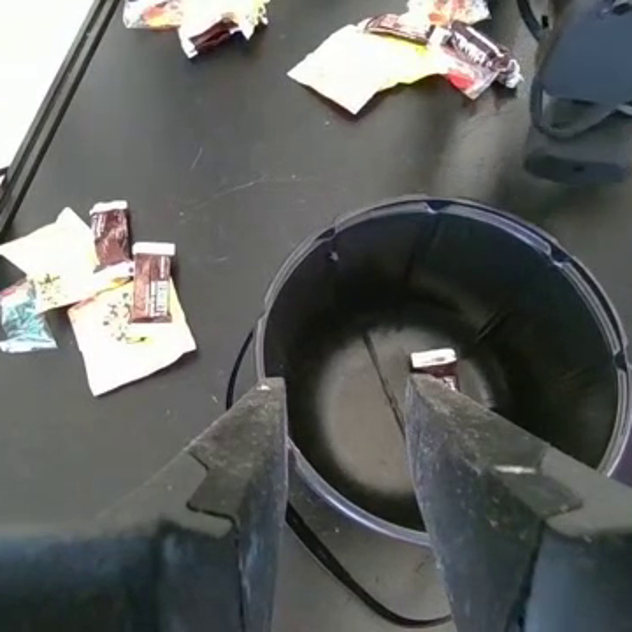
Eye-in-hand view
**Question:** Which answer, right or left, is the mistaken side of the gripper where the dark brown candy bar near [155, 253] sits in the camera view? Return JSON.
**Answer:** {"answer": "right"}

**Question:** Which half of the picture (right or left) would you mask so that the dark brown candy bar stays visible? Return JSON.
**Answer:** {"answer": "right"}

